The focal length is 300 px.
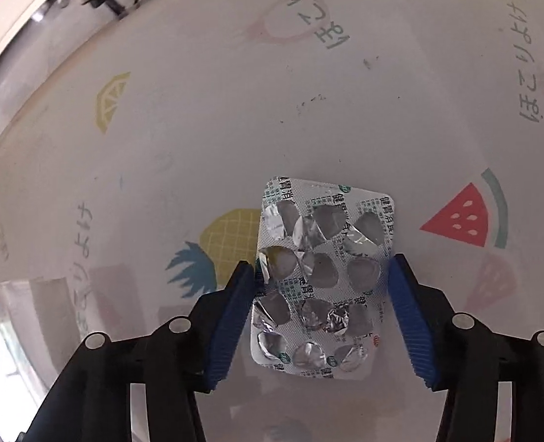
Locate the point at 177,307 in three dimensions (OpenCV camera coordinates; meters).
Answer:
(-0.047, 0.042, 0.139)

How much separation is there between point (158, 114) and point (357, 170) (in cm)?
10.8

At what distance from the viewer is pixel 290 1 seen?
0.140 meters

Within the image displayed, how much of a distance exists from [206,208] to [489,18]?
0.635ft

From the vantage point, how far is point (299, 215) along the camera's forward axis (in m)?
0.121

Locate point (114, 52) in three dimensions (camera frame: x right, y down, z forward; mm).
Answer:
(-112, -108, 163)

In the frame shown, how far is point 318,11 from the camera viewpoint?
13.7cm

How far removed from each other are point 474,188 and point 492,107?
0.046 metres

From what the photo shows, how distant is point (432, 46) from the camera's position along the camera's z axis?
12.2cm

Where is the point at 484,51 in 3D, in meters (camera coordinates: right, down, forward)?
(0.112, -0.090, 0.115)

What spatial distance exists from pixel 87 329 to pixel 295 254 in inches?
5.45

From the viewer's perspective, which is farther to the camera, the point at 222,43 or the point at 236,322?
the point at 222,43

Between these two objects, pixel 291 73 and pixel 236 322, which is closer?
pixel 236 322

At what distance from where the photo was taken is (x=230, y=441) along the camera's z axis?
0.423ft

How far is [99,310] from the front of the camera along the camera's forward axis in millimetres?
150

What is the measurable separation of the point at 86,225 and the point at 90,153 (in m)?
0.043

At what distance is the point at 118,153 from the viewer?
153mm

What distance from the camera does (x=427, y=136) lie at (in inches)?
4.74

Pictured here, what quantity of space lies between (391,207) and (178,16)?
0.549 ft

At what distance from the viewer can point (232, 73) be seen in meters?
0.143

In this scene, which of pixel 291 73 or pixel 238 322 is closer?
pixel 238 322
